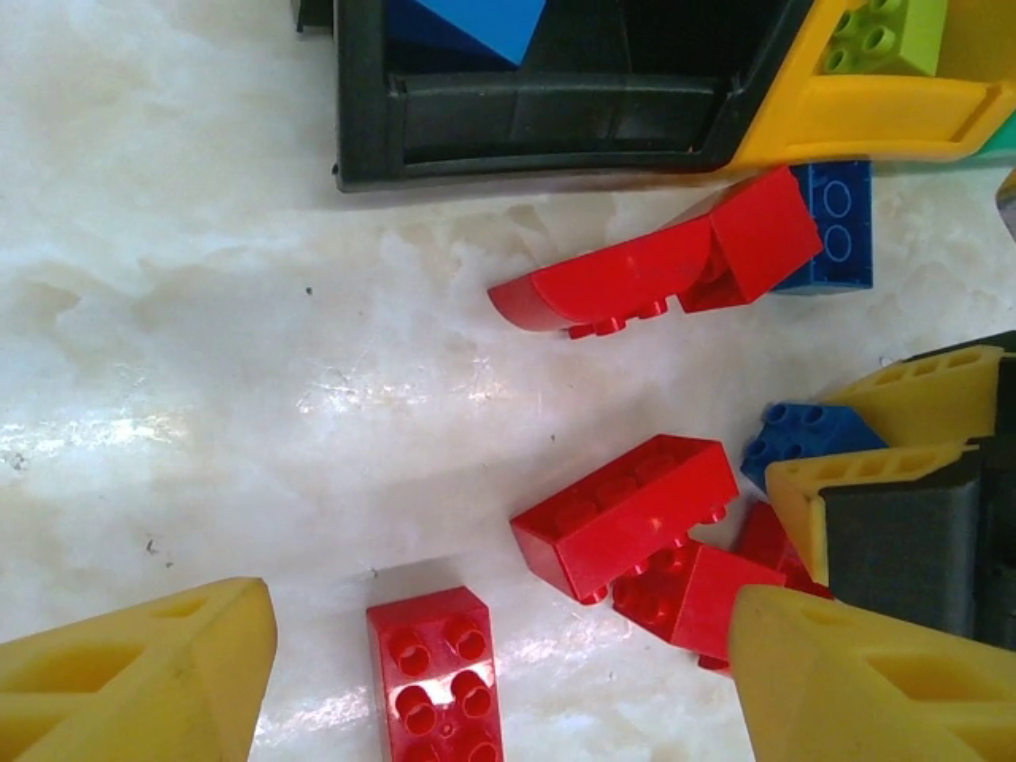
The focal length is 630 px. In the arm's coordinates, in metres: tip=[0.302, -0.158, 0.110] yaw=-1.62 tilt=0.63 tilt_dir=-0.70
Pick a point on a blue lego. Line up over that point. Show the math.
Blue lego: pixel (799, 429)
Where the gripper would land: (367, 513)
Gap right in the picture ≈ 0.148 m
Gap up in the picture ≈ 0.024 m
Picture right, in the arm's axes = (cos(yaw), sin(yaw)) = (cos(-1.62), sin(-1.62)) = (-0.049, -0.999)
Picture up, in the arm's axes = (-sin(yaw), cos(yaw)) = (0.999, -0.049)
Move = gap right × picture right + gap up × picture up = 0.148 × (-0.049, -0.999) + 0.024 × (0.999, -0.049) = (0.017, -0.149) m
Target = tip + move = (0.302, -0.158) + (0.017, -0.149) = (0.319, -0.307) m
Length of the move = √(0.017² + (-0.149)²) = 0.150 m
Already lined up (within 0.02 m)? 0.150 ≥ 0.02, so no
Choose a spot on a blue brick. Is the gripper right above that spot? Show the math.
Blue brick: pixel (473, 27)
Where the gripper would land: (367, 513)
Gap right in the picture ≈ 0.016 m
Gap up in the picture ≈ 0.127 m
Picture right, in the arm's axes = (cos(yaw), sin(yaw)) = (cos(-1.62), sin(-1.62)) = (-0.049, -0.999)
Picture up, in the arm's axes = (-sin(yaw), cos(yaw)) = (0.999, -0.049)
Move = gap right × picture right + gap up × picture up = 0.016 × (-0.049, -0.999) + 0.127 × (0.999, -0.049) = (0.126, -0.022) m
Target = tip + move = (0.302, -0.158) + (0.126, -0.022) = (0.428, -0.180) m
Length of the move = √(0.126² + (-0.022)²) = 0.128 m
Lined up (within 0.02 m)? 0.128 ≥ 0.02, so no
